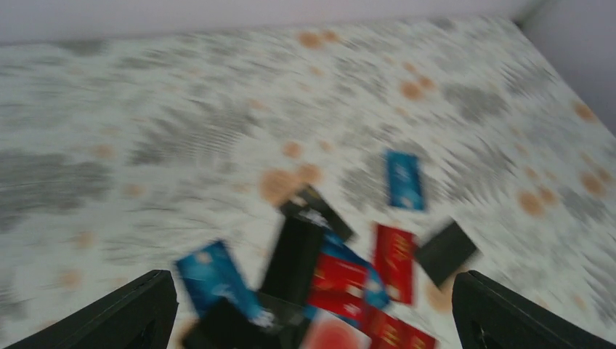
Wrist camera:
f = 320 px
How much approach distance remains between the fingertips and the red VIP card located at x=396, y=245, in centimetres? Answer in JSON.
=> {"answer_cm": 22.7}
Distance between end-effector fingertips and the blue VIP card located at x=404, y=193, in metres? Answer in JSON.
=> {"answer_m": 0.332}
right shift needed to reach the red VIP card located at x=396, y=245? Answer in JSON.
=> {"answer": true}
